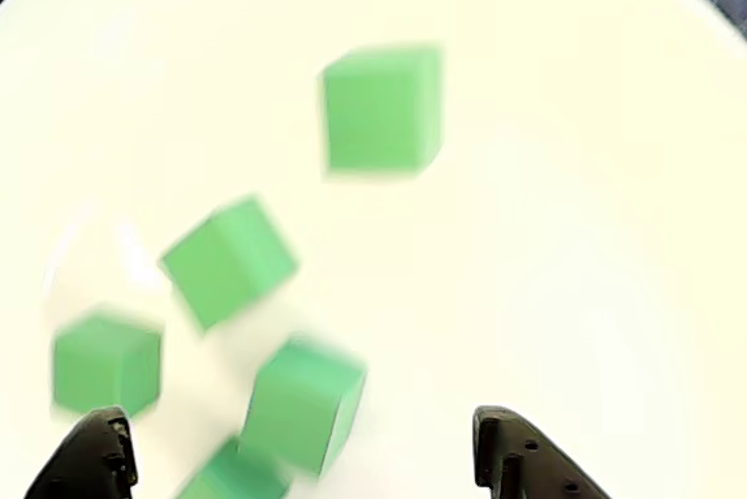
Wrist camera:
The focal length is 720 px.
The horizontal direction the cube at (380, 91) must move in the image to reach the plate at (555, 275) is right.
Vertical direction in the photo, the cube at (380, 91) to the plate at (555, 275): down.
